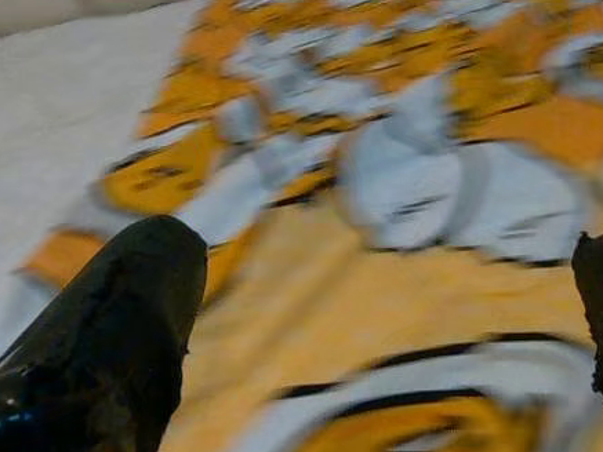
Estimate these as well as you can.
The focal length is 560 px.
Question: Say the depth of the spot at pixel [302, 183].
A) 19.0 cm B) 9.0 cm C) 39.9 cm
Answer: C) 39.9 cm

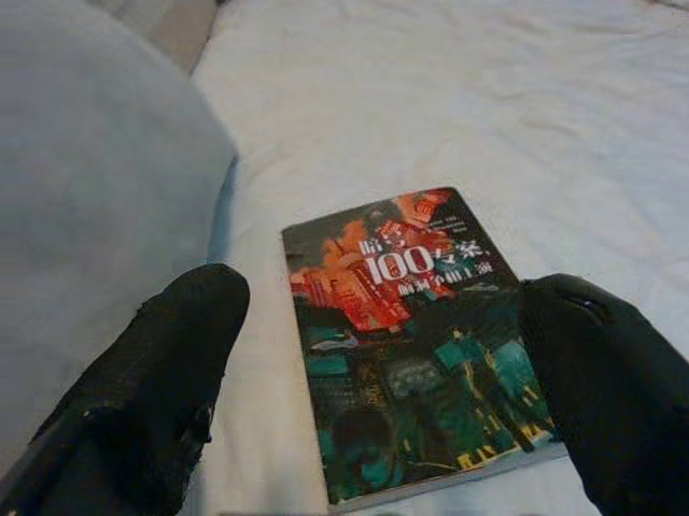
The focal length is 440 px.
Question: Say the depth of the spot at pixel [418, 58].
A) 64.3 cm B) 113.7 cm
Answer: A) 64.3 cm

